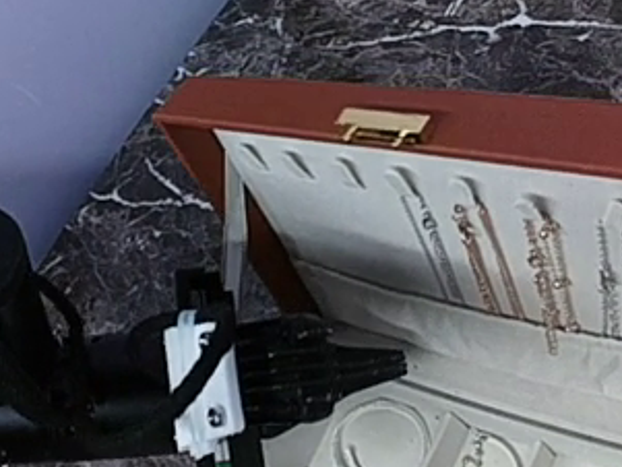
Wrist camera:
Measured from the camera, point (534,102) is 20.7 centimeters away.
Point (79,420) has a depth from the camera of 27.1 centimeters.
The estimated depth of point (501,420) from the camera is 34.5 centimeters.
